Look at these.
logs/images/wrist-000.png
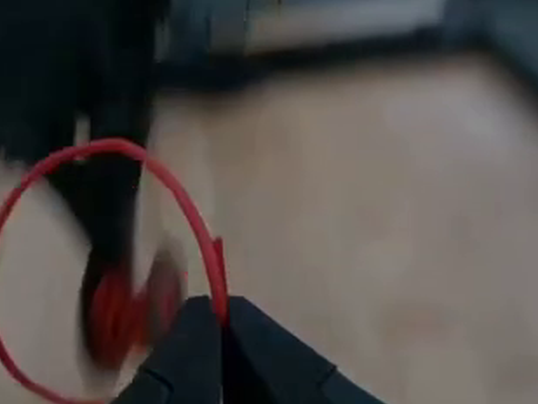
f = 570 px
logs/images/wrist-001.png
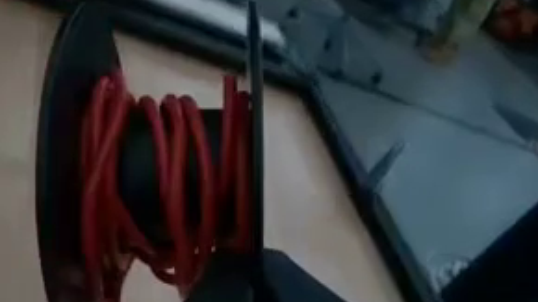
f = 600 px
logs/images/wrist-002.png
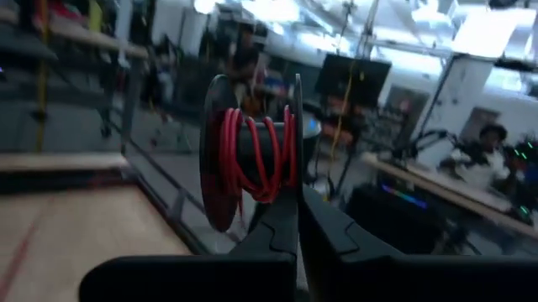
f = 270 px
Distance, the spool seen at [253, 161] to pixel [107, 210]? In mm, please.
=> approximately 536 millimeters
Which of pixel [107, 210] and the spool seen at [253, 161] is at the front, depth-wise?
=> the spool seen at [253, 161]
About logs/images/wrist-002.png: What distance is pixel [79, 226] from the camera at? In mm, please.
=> approximately 471 millimeters
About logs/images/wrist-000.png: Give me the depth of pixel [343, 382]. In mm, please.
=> approximately 73 millimeters
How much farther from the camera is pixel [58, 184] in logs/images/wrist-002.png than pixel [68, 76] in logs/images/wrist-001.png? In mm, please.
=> 437 millimeters
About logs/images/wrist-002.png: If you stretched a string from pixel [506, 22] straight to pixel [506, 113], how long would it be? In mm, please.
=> approximately 1159 millimeters
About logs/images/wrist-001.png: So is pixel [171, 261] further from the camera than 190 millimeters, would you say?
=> no
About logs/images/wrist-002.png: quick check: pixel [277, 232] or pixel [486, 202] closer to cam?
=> pixel [277, 232]
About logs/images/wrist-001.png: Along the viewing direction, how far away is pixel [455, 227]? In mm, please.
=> approximately 2665 millimeters
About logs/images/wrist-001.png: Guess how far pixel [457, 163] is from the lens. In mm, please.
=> approximately 3268 millimeters
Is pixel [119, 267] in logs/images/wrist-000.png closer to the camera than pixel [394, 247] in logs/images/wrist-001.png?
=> yes
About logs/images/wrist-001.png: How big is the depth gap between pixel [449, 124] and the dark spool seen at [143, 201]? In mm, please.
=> approximately 3581 millimeters
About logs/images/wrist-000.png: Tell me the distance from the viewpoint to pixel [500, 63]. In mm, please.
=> approximately 624 millimeters
